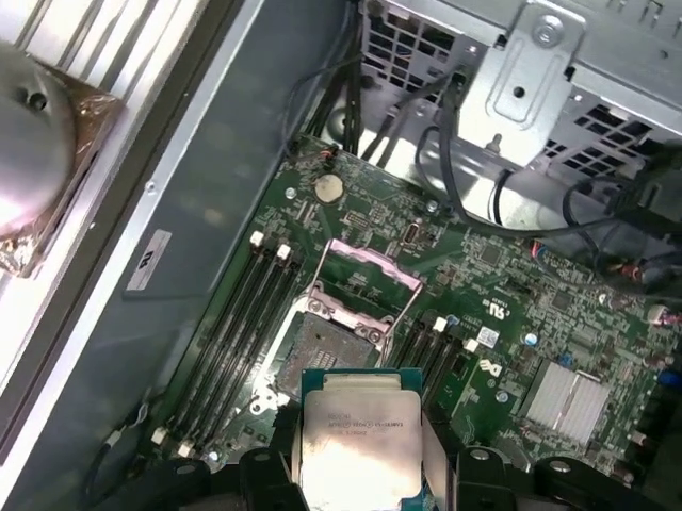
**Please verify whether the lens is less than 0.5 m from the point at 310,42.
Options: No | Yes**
Yes

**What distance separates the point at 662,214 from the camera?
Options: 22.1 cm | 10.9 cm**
22.1 cm

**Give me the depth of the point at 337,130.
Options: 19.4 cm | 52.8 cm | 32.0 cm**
32.0 cm

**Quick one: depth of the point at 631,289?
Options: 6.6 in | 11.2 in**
11.2 in

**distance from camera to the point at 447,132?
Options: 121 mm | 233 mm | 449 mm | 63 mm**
233 mm

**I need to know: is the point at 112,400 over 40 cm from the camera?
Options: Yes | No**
No

